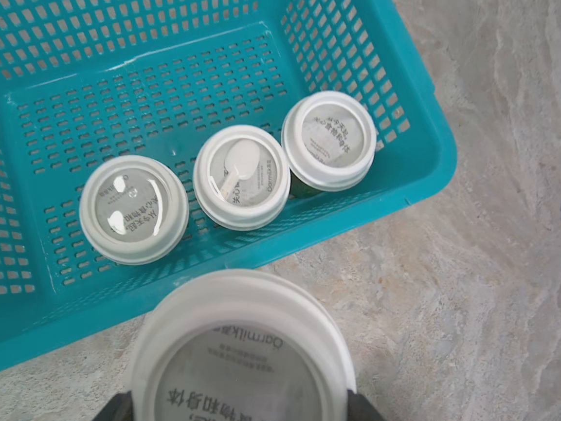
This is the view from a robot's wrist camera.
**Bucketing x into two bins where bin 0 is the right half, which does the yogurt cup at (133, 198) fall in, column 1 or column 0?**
Column 1.

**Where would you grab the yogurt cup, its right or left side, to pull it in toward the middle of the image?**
Right.

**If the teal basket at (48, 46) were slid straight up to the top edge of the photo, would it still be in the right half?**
No.

